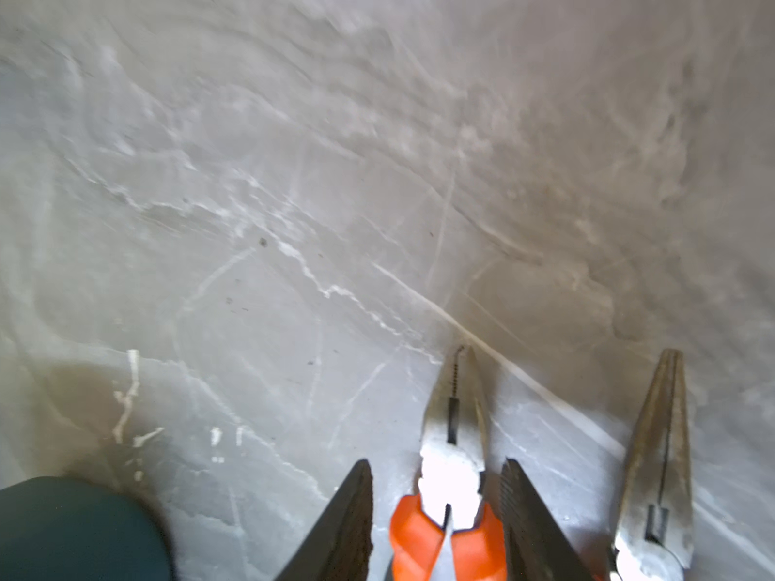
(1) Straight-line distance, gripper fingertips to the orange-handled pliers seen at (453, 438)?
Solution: Distance is 19 millimeters.
